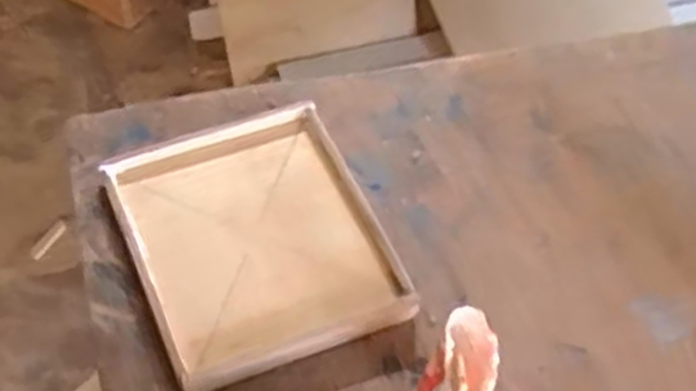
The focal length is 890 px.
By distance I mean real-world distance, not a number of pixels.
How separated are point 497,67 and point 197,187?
10.37 inches

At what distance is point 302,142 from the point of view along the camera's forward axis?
65.1 centimetres

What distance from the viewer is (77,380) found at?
4.490 ft

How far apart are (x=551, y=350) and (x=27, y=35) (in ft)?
4.80

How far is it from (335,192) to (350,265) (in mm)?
62

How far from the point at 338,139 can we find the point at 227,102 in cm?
9.8

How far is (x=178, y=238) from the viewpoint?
59.4 cm

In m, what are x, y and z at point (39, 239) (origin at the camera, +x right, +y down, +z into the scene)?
(-0.537, 0.077, 1.502)

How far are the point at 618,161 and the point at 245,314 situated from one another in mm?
306

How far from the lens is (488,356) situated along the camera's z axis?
1.680 ft

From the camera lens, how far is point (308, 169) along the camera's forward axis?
2.085 feet

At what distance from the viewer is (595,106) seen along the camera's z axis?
710 mm

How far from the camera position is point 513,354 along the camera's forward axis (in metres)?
0.59

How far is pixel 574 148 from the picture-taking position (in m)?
0.69

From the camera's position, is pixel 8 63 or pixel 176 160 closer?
pixel 176 160

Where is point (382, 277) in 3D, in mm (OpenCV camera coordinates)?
(22, 53, 579)

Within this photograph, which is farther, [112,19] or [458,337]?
[112,19]

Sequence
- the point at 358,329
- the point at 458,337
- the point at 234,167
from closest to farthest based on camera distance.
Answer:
the point at 458,337, the point at 358,329, the point at 234,167

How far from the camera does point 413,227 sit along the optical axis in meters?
0.64

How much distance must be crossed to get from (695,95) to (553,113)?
11.7cm

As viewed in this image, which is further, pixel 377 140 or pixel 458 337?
pixel 377 140

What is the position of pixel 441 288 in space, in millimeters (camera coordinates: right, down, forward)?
(62, 63, 605)

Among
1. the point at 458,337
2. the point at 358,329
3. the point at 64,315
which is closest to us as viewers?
the point at 458,337
